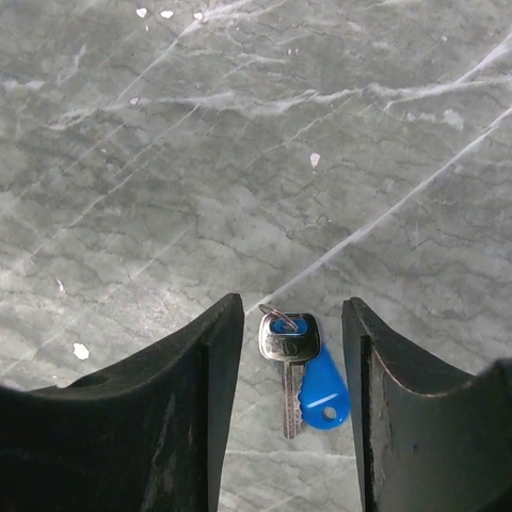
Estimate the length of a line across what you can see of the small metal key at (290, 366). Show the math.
True span ≈ 5.3 cm
Edge pixels: (290, 314), (290, 438)
Span in the image = 438 − 314 = 124 px
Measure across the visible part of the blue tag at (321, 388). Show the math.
True span ≈ 3.0 cm
Edge pixels: (316, 358), (329, 429)
Span in the image = √((329 − 316)² + (429 − 358)²) = 72 px
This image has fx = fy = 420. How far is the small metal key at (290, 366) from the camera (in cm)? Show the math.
Distance = focal length × true span ÷ span in the image = 420 × 5.3 ÷ 124 = 18.0 cm
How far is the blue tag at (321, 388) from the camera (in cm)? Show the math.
Distance = focal length × true span ÷ span in the image = 420 × 3.0 ÷ 72 = 17.5 cm
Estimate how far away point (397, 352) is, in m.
0.091
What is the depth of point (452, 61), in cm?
15.6
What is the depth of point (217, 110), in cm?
16.8
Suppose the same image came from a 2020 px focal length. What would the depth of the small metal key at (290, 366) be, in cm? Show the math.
Distance = focal length × true span ÷ span in the image = 2020 × 5.3 ÷ 124 = 86.3 cm
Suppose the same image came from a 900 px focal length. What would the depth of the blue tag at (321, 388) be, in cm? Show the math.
Distance = focal length × true span ÷ span in the image = 900 × 3.0 ÷ 72 = 37.5 cm
